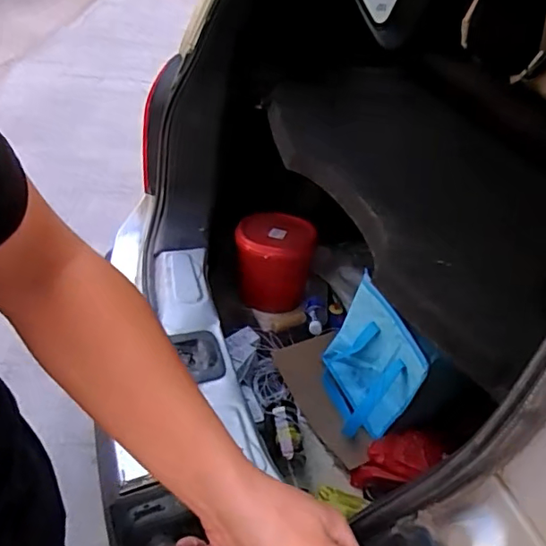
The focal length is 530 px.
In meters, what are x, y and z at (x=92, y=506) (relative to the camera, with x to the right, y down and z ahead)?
(-0.468, 0.605, 1.389)

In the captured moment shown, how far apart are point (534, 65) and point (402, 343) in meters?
0.65

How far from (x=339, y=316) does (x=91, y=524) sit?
2.716 ft

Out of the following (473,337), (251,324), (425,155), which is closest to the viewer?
(473,337)

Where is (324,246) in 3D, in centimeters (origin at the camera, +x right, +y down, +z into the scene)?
(14.2, -7.3, 145.5)

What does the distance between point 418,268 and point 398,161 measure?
0.56 metres

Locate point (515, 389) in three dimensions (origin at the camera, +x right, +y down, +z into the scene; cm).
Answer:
(17.0, 8.2, 37.5)

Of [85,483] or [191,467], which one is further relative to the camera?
[85,483]

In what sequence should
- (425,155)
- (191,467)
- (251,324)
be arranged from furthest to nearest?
(251,324), (425,155), (191,467)

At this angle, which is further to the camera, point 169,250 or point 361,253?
point 361,253

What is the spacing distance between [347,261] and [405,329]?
46.6 centimetres

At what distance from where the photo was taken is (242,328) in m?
1.30

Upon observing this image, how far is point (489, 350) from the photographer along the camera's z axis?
607 millimetres

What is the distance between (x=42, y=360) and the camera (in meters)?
0.42

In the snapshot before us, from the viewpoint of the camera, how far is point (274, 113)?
115.6cm

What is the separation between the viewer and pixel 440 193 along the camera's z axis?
1174 millimetres

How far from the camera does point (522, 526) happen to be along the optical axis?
37.7 cm

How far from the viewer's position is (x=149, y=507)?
50.4 centimetres

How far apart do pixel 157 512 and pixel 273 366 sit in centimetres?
73.6

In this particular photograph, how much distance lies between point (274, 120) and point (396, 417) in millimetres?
667

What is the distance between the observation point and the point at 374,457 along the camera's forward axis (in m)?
1.02

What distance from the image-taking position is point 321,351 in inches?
48.96

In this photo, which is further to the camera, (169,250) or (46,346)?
(169,250)
